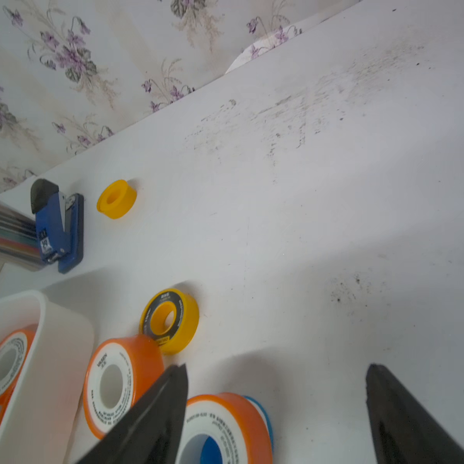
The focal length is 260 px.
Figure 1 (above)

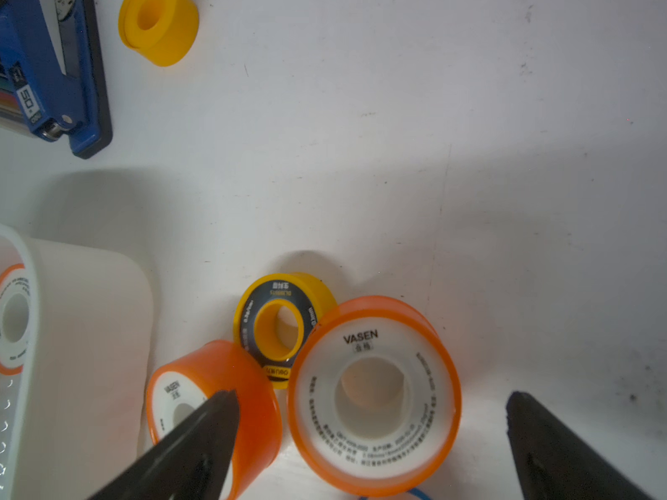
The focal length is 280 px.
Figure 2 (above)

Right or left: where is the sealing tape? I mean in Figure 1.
left
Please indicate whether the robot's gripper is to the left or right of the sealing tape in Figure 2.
right
